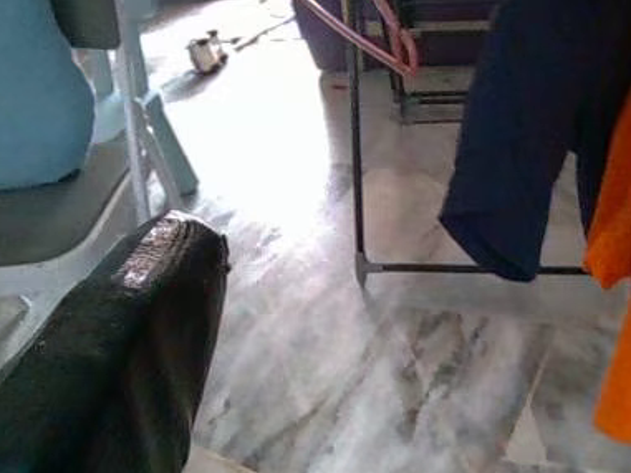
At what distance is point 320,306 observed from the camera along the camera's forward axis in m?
1.339

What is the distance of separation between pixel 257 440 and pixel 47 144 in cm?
55.2

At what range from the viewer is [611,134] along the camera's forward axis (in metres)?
0.711

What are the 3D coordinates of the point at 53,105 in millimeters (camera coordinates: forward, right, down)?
(990, -367, -187)

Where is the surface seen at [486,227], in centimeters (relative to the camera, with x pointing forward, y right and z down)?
(61.0, 15.9, -0.8)

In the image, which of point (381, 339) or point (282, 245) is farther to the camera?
point (282, 245)

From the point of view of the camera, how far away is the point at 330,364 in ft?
3.957

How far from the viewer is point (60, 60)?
986mm

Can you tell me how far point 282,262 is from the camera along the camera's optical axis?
1.471 meters

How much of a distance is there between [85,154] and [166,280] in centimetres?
102.6

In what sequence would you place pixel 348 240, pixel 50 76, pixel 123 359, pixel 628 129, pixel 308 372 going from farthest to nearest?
pixel 348 240, pixel 308 372, pixel 50 76, pixel 628 129, pixel 123 359

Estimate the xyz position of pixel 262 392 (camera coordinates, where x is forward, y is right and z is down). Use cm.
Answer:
(117.5, -8.9, 27.0)

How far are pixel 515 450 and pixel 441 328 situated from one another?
29.4cm

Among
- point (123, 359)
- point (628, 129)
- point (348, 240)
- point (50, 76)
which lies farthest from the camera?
point (348, 240)

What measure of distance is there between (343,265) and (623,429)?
2.551ft

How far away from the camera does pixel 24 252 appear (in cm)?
89.0

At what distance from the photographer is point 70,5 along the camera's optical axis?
101.1 centimetres

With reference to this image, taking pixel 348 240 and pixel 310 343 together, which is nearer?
pixel 310 343

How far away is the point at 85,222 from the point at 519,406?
717 millimetres

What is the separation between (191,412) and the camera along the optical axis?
89 mm

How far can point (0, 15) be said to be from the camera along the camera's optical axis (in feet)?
3.129

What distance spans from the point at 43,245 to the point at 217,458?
0.429 metres
